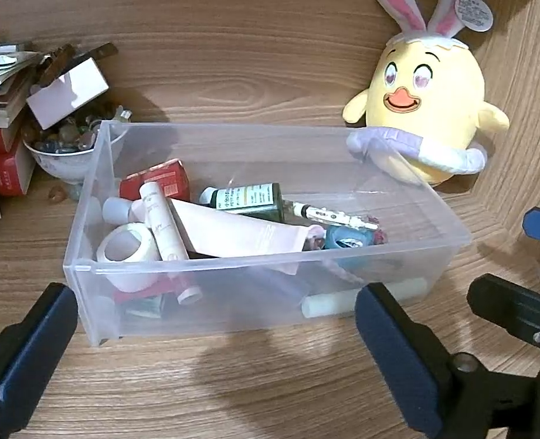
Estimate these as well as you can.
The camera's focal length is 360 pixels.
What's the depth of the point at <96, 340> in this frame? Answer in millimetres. 196 mm.
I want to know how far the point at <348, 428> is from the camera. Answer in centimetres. 18.8 cm.
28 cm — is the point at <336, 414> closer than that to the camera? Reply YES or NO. YES.
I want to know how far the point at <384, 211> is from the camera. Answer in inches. 13.1 in.
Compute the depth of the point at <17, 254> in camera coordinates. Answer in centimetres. 23.7 cm.
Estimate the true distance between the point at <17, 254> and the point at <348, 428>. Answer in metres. 0.271 m.
